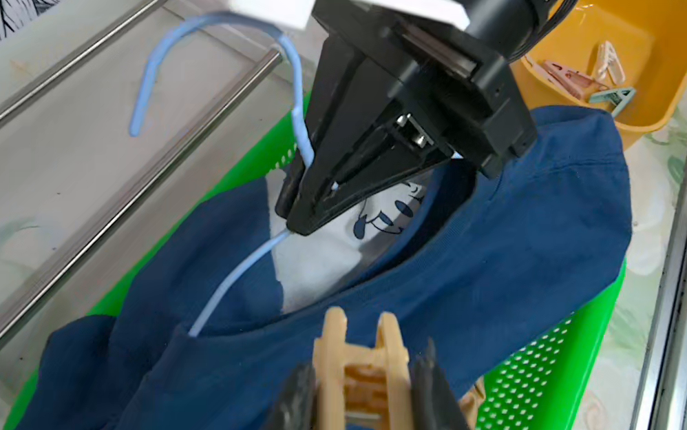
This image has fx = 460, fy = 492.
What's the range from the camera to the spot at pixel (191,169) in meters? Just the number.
0.457
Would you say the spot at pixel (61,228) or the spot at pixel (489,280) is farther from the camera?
spot at pixel (61,228)
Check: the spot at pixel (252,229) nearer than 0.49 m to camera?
Yes.
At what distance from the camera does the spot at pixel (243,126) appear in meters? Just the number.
0.482
